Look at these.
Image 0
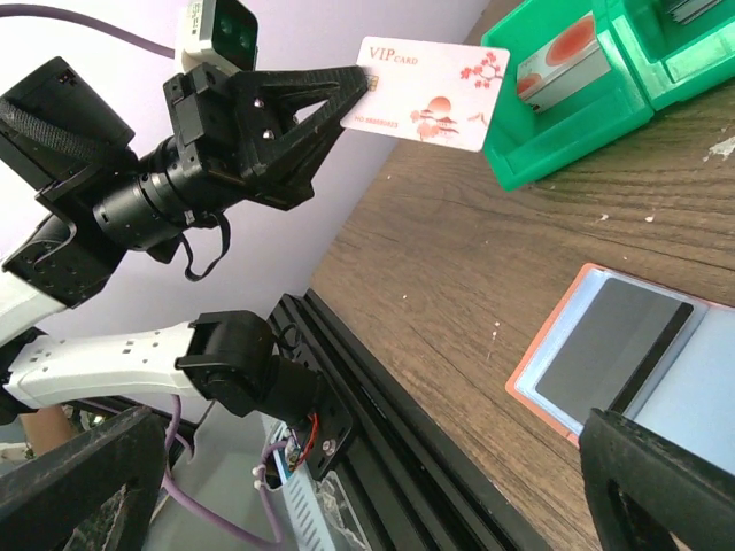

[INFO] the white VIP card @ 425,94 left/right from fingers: Right: 0.029 m
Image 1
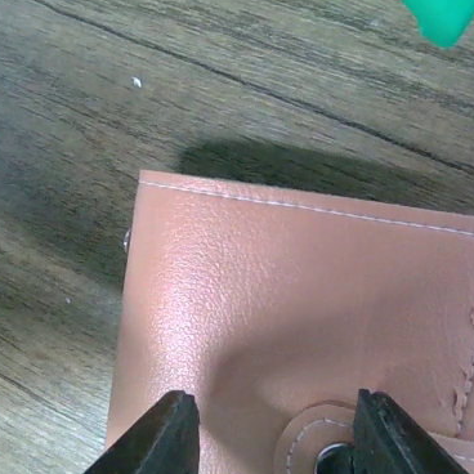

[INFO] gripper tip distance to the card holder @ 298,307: 0.022 m
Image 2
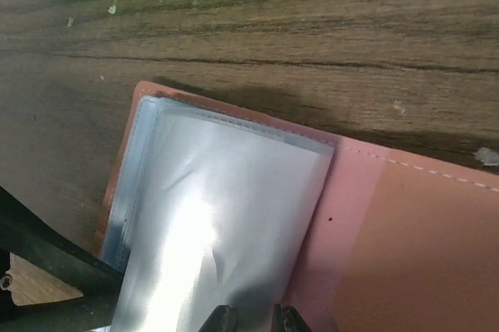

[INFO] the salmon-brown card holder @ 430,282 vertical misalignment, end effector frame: Up: 0.017 m
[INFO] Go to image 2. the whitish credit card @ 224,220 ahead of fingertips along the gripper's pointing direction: 0.012 m
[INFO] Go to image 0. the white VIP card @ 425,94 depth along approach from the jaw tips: 0.191 m
